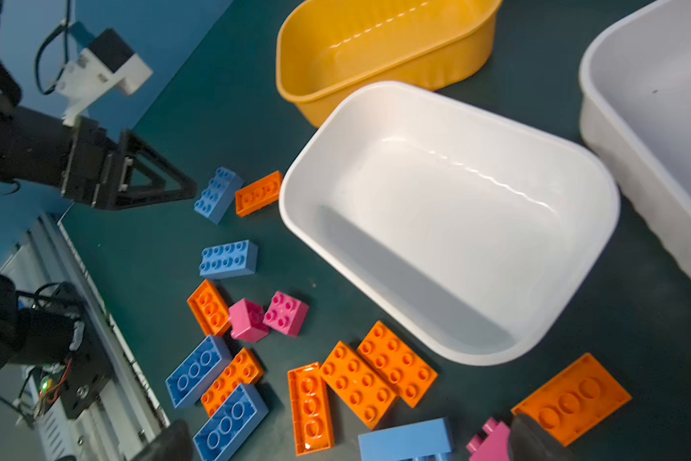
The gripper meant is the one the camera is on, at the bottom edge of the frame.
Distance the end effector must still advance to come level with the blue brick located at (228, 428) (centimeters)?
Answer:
14.0 centimeters
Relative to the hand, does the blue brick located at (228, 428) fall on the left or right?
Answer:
Left
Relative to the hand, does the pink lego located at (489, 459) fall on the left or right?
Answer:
Right
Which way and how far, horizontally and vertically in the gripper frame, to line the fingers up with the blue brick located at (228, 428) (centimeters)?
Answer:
10.4 centimeters to the left / 18.8 centimeters down
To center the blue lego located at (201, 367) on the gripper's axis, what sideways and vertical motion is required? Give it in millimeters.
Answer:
140 millimeters to the left / 162 millimeters down
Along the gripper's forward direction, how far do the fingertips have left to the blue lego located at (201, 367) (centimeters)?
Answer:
18.5 centimeters
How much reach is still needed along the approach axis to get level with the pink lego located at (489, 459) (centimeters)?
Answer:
6.8 centimeters
